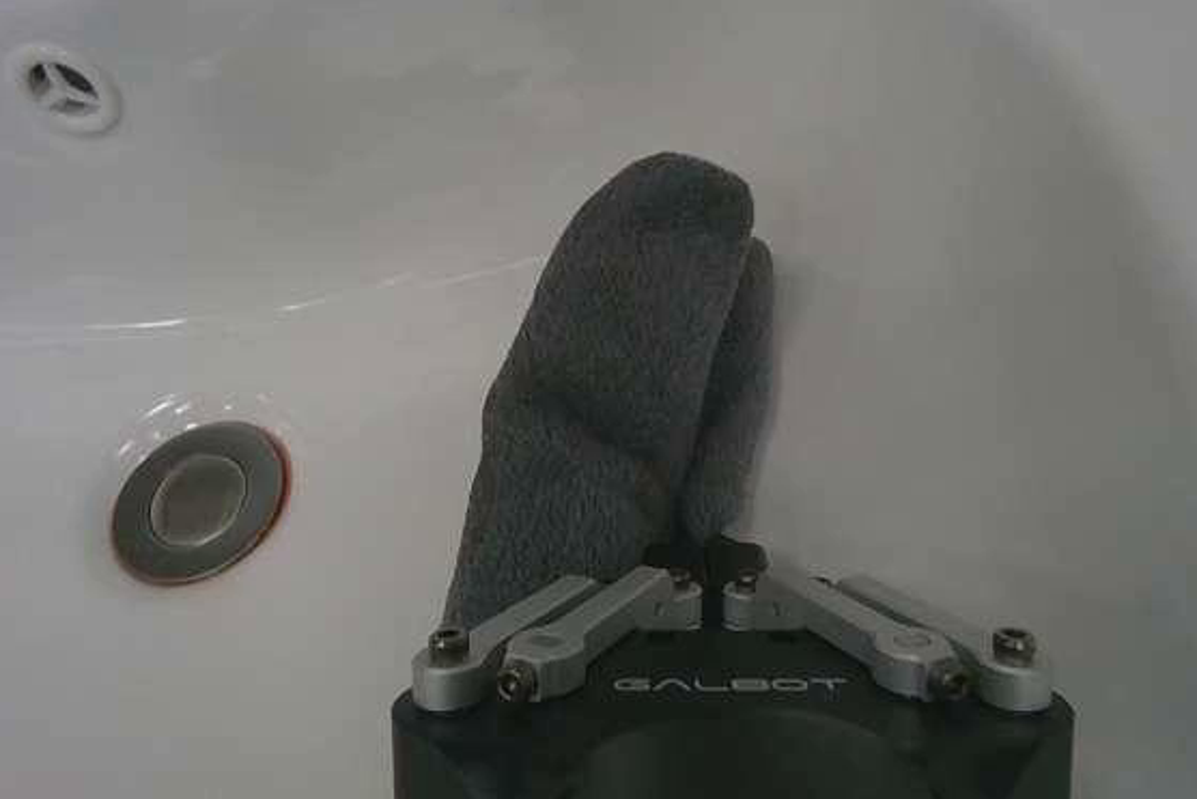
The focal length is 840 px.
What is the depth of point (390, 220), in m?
0.27
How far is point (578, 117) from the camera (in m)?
0.25
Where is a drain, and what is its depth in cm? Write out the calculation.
Position in the image: (203, 498)
Endpoints: (117, 550), (280, 457)
Size in the image = √((280 − 117)² + (550 − 457)²) = 188 px
True size ≈ 5.8 cm
Depth = focal length × true size / size in the image = 840 × 5.8 / 188 = 25.9 cm
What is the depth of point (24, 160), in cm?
25.2
